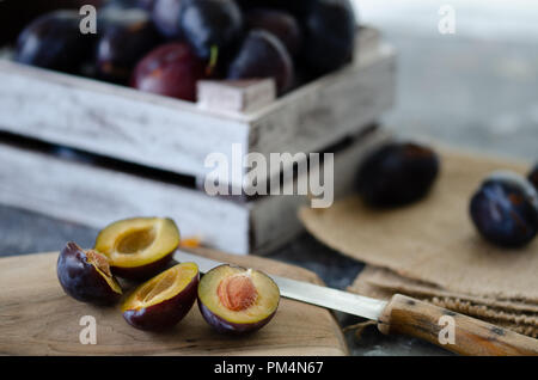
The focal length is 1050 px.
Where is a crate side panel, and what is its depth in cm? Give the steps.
Pixel: (329, 108)
Endpoints: (251, 148), (395, 73)
Span in pixels = √((395 − 251)² + (148 − 73)²) = 162 px
Actual span ≈ 10.7 cm
Depth = focal length × actual span / span in pixels = 1050 × 10.7 / 162 = 69.4 cm
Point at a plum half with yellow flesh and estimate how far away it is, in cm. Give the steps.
Pixel: (139, 246)
Endpoints: (97, 250), (178, 239)
Span in pixels = √((178 − 97)² + (250 − 239)²) = 82 px
Actual span ≈ 4.4 cm
Depth = focal length × actual span / span in pixels = 1050 × 4.4 / 82 = 56.3 cm
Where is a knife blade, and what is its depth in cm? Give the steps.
Pixel: (306, 292)
Endpoints: (175, 256), (380, 311)
Span in pixels = √((380 − 175)² + (311 − 256)²) = 212 px
Actual span ≈ 11.3 cm
Depth = focal length × actual span / span in pixels = 1050 × 11.3 / 212 = 56.0 cm
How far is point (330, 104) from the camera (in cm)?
69.4
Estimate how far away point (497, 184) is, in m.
0.63
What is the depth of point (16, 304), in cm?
55.5
